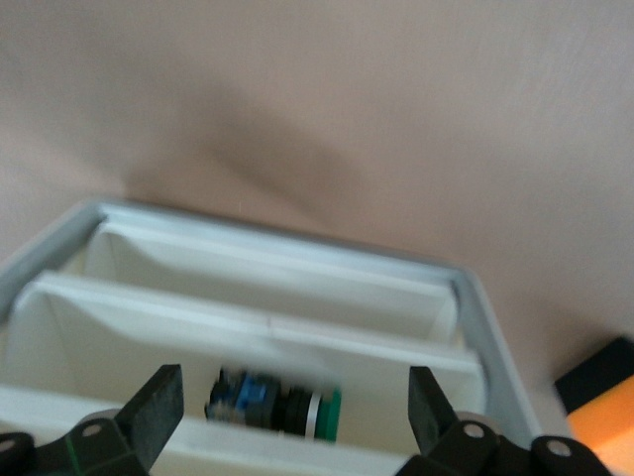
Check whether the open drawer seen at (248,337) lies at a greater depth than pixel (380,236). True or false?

False

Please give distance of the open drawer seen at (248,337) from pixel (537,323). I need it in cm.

~23.0 centimetres

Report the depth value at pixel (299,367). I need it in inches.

The depth is 8.9 inches.

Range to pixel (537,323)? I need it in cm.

30.1 centimetres, roughly.

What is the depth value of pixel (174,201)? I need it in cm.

The depth is 28.0 centimetres.

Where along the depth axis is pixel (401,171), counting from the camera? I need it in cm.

Somewhere near 24.5 centimetres.

